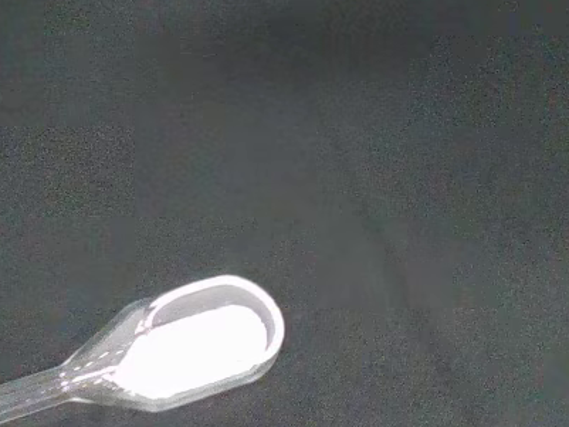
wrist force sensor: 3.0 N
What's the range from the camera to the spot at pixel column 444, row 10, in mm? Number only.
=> 403
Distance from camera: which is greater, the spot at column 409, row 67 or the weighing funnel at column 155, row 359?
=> spot at column 409, row 67
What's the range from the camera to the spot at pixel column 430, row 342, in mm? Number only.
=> 305
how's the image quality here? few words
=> Grainy, with blown-out white highlights
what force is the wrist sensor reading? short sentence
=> The wrist force sensor reads 3.0 N.
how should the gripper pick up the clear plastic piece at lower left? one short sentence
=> Grip it gently by the narrow end and keep it level so nothing spills.
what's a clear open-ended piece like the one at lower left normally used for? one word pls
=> Transferring
